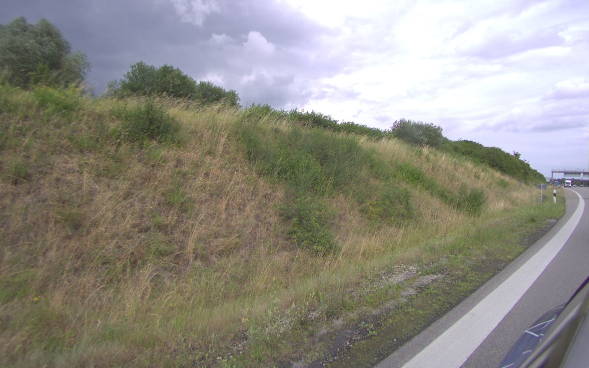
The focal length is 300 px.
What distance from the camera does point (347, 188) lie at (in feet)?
35.7

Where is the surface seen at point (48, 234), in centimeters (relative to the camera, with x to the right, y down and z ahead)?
(-384, 82, 483)

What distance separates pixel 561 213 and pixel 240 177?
14.8 meters

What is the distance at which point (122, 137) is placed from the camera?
7.67 m

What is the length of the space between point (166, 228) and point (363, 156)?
37.2 feet

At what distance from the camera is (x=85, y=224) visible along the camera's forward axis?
5292 mm

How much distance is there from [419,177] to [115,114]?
14.8m

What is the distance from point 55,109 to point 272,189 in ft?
19.3

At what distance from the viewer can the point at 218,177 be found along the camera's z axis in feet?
27.0

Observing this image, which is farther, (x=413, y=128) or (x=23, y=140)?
(x=413, y=128)

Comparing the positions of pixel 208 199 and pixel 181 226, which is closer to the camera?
pixel 181 226

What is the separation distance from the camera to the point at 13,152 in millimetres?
5918

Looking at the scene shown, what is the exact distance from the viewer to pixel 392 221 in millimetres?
10376

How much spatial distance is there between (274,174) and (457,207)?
11.1 meters

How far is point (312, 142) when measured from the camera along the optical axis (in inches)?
490

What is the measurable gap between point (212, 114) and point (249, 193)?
4363 mm

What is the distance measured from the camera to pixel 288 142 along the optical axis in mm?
12702

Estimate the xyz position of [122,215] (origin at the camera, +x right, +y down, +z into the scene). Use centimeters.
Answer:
(-325, 65, 587)

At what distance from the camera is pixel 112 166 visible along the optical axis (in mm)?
6724

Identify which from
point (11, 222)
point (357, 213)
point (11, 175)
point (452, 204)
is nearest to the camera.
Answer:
point (11, 222)

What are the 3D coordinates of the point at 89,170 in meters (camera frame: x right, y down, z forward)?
(-4.23, -0.21, 6.41)

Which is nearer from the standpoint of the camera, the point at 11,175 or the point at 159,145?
the point at 11,175

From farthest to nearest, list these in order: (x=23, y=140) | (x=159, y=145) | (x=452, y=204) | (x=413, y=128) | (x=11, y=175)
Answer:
(x=413, y=128) > (x=452, y=204) > (x=159, y=145) > (x=23, y=140) > (x=11, y=175)
